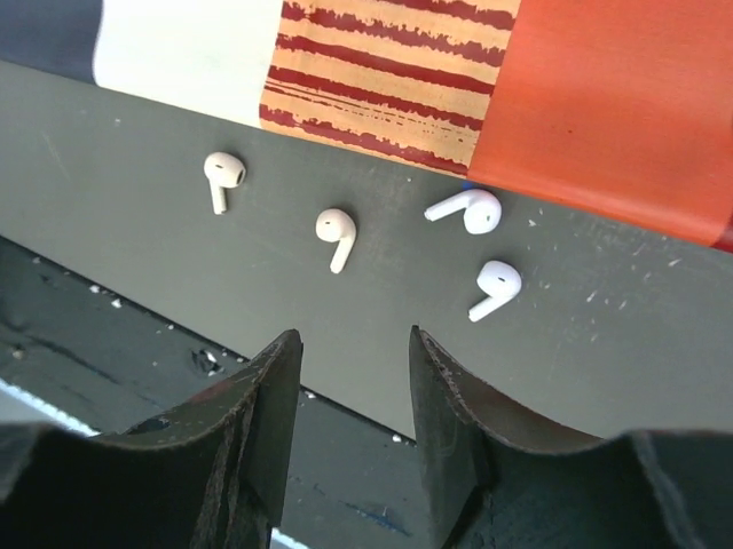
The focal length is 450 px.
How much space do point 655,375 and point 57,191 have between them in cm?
32.5

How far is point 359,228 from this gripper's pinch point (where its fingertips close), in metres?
0.076

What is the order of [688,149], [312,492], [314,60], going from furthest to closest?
[312,492] > [314,60] > [688,149]

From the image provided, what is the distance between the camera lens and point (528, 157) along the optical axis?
17.0 cm

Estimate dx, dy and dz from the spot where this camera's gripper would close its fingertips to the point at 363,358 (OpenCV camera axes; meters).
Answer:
(0.002, 0.022, 0.088)

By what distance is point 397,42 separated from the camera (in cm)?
17.2

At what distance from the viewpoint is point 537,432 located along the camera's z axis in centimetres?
7.0

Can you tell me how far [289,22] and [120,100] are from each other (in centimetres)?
10.1

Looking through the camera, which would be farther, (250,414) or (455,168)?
(455,168)

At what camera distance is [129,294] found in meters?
0.268

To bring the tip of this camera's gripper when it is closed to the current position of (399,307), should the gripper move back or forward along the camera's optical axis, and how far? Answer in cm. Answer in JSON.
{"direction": "forward", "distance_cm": 7.1}

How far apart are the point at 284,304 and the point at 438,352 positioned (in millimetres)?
134

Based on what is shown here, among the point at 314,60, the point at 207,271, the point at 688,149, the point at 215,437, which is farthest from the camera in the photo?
the point at 207,271

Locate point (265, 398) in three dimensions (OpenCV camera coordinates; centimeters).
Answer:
(-2.1, 2.5, 9.1)

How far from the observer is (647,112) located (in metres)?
0.157

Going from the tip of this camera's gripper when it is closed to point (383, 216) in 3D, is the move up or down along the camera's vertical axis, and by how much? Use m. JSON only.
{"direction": "up", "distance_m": 0.048}

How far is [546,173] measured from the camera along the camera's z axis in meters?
0.169

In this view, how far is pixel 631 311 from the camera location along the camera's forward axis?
18.9 centimetres

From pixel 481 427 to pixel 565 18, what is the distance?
151 millimetres

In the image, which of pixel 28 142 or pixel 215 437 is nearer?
pixel 215 437

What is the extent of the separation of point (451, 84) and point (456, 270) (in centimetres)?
7.9

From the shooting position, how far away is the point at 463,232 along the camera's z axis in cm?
19.7

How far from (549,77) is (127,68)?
7.39 inches

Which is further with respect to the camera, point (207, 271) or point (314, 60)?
point (207, 271)

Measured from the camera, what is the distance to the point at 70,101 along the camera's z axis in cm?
23.1

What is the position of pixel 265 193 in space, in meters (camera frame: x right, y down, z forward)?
(-0.049, -0.041, 0.218)

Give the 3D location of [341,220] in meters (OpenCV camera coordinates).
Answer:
(-0.011, -0.026, 0.202)
